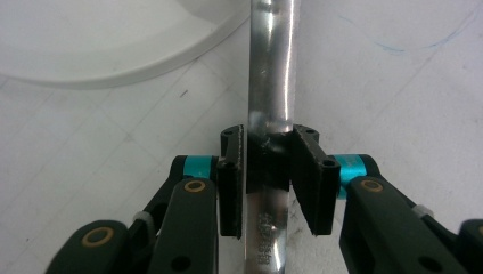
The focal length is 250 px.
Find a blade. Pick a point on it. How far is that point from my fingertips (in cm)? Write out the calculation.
Where the fingertips would meet: pixel (261, 151), depth ~ 11.2 cm
Blade: pixel (273, 13), depth ~ 8.6 cm
Ahead = object depth - fingertip depth = 8.6 - 11.2 = -2.6 cm
Right of the fingertips ~ 0.3 cm
Down from the fingertips ~ -4.9 cm
Straight-line distance = sqrt(ahead**2 + right**2 + down**2) = sqrt((-2.6)**2 + 0.3**2 + (-4.9)**2) = 5.6 cm
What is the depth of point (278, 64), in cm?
8.5
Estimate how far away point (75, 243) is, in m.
0.049
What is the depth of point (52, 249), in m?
0.114
